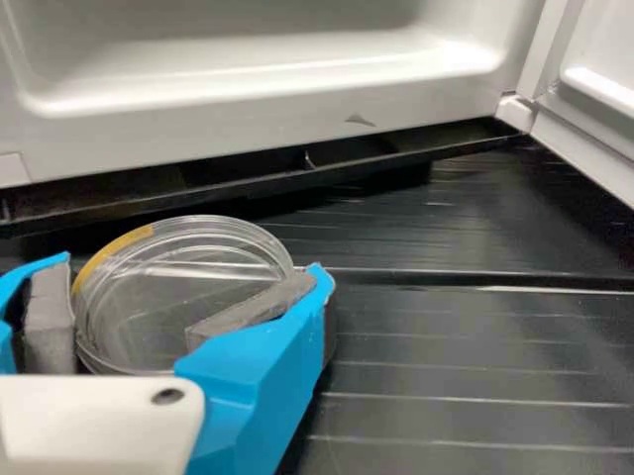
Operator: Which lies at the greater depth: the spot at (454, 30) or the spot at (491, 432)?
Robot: The spot at (454, 30).
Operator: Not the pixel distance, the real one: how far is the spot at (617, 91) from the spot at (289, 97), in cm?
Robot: 16.7 centimeters.
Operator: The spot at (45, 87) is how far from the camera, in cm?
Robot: 21.6 centimeters.
